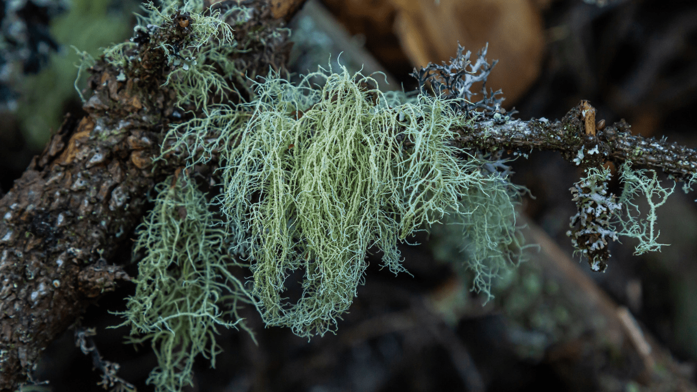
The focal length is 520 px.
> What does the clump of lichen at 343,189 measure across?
11 centimetres
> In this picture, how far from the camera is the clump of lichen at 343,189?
16 centimetres
